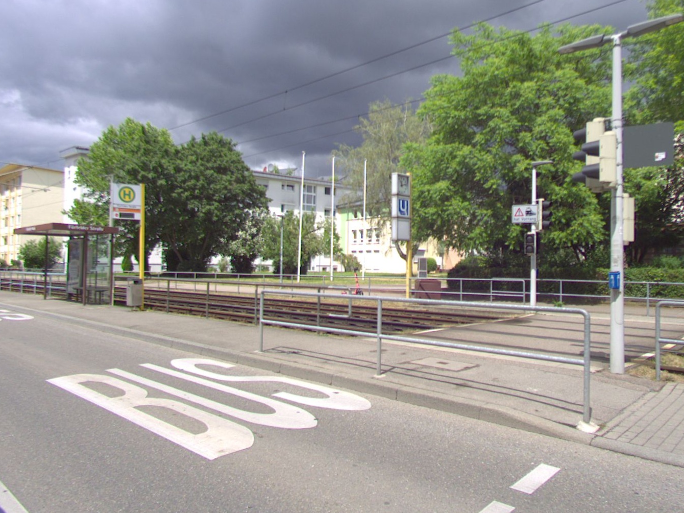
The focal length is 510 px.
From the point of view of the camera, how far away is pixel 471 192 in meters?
19.0

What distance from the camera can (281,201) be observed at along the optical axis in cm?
6660

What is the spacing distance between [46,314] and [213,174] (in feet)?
85.1

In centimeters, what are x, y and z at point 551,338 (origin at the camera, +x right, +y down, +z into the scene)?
(389, 148, 918)

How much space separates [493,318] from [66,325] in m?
10.4

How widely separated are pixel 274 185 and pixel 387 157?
2740 cm

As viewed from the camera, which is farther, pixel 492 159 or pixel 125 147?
pixel 125 147

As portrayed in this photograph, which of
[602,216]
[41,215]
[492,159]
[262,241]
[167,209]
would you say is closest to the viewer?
[602,216]

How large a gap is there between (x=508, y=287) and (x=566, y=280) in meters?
2.33

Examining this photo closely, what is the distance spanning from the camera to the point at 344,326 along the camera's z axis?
12960mm

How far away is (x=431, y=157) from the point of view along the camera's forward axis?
18.6 metres

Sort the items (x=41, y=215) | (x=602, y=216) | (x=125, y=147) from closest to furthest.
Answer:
1. (x=602, y=216)
2. (x=125, y=147)
3. (x=41, y=215)

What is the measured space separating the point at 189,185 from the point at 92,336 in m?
29.0

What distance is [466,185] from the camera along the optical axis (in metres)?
22.0

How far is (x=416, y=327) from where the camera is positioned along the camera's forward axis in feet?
38.0

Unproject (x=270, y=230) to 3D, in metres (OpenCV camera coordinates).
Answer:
(-5.04, -1.84, 37.19)

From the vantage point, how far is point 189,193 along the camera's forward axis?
38004 millimetres

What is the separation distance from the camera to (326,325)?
11.5 meters

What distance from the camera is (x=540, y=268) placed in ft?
60.3

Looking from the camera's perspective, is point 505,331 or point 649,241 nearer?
point 505,331

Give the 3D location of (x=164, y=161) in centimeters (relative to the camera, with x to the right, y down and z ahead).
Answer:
(-1340, -708, 3992)

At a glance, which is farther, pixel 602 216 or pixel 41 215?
pixel 41 215

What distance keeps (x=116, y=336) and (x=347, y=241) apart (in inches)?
2348
